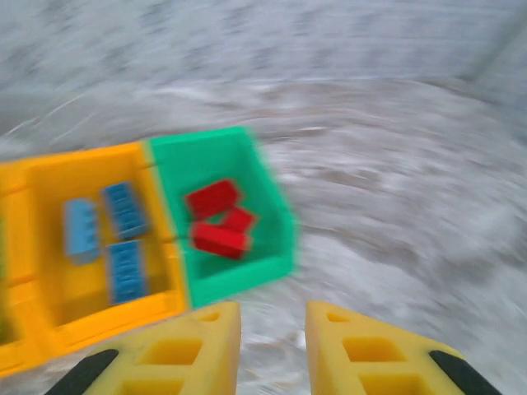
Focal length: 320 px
[request] What is the depth gap between the gripper fingertips and the orange bin seen at [99, 319], along the approach direction only?
[reply] 137 millimeters
[request] To point the jaws dead-on at the orange bin seen at [99, 319], how much should they move horizontally and vertically in the tool frame?
[reply] left by 151 millimeters and down by 146 millimeters
